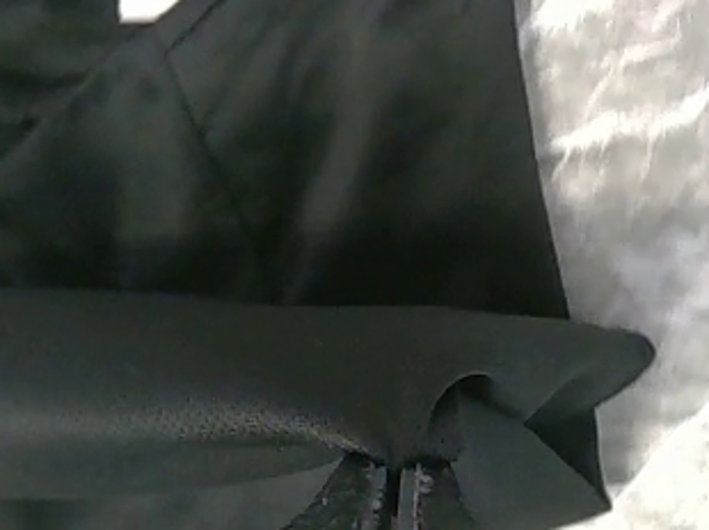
Guess how far the surface at (316, 161) is from the lens. (in cm)

27.6

What's the length of the vector from the surface at (550, 391) to the black cloth at pixel (255, 206) in cm?

11.4

Camera-to-surface at (440, 263) range in cm?

27.1

The surface at (440, 263) from the surface at (671, 222), distance in cm?

6.8

The black cloth at pixel (255, 206) closer than 60 cm to the lens? (Y/N)

Y

What is the direct line distance between the surface at (570, 23) and the surface at (74, 195) in cm?

16.7

Give me the range from the camera to the surface at (74, 195). (in cm)

30.4

If I'm looking through this camera, how far away is the surface at (641, 30) in cm?

23.4

